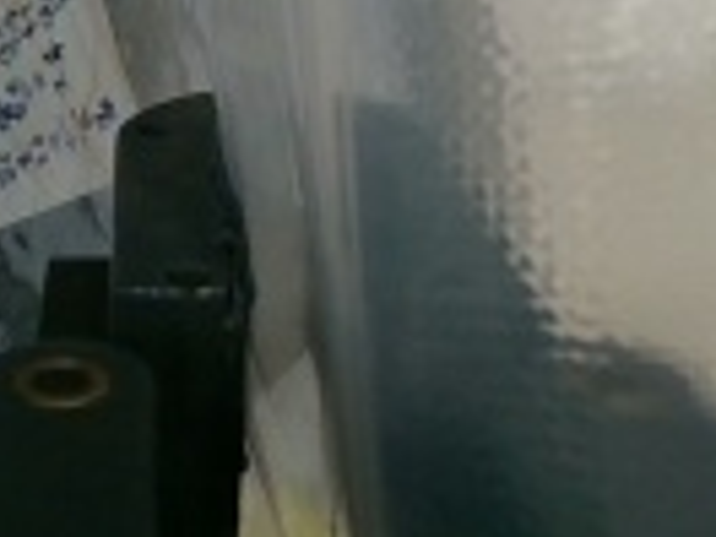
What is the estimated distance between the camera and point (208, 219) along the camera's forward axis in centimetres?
9.1

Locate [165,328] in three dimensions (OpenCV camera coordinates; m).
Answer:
(-0.014, 0.004, 0.084)

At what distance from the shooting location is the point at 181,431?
86 mm

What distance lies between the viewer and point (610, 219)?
60 mm

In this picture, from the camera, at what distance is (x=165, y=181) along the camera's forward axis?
9.4 centimetres

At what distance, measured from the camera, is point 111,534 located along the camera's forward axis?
0.061m

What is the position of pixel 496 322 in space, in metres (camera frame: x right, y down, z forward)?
(0.007, 0.003, 0.065)

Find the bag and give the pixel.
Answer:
[382,13]

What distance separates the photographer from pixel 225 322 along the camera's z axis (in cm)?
8.5

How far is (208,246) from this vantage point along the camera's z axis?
0.289ft

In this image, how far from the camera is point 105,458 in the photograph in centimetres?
6.7
